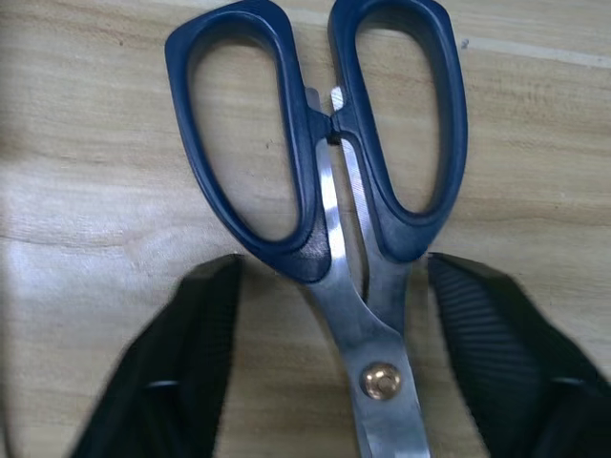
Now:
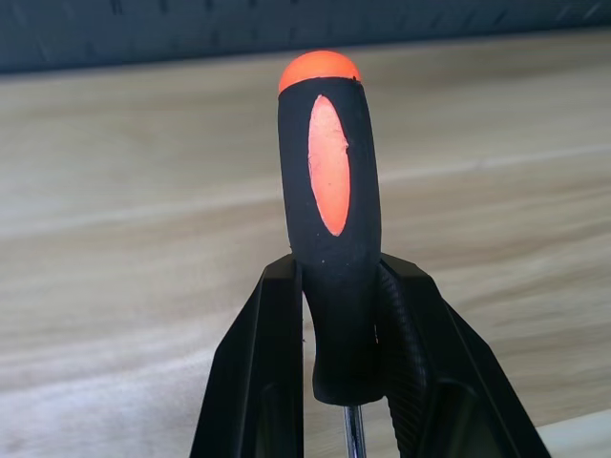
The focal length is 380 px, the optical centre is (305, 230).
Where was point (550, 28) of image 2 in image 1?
out of view
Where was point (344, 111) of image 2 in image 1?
moved
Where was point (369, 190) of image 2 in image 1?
moved
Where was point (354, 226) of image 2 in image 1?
moved
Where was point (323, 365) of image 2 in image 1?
on the gripper
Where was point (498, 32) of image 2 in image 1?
out of view
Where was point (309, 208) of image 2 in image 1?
moved
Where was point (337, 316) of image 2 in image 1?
moved
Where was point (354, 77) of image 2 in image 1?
moved
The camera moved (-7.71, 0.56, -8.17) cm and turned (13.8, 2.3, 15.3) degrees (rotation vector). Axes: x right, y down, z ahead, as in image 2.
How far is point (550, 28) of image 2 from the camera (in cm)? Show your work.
In image 1: out of view, so can't triangulate
Estimated depth ≈ 27.2 cm
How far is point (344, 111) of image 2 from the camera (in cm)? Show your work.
In image 1: it moved, so can't triangulate
Estimated depth ≈ 8.4 cm
